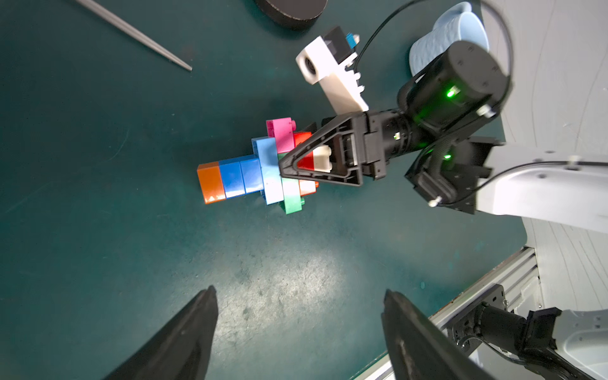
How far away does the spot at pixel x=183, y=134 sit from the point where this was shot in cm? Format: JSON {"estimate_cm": 22.7}
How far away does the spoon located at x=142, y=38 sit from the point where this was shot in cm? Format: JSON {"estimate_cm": 21.3}
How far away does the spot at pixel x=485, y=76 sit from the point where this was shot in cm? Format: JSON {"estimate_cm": 17.4}
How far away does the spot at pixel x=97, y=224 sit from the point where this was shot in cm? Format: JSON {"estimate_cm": 19.2}
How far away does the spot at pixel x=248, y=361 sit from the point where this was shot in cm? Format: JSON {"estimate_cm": 23.7}
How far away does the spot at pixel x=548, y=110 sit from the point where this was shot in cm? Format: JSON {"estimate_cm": 50.0}
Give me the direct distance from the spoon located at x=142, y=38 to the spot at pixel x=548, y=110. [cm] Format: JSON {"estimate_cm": 79.6}
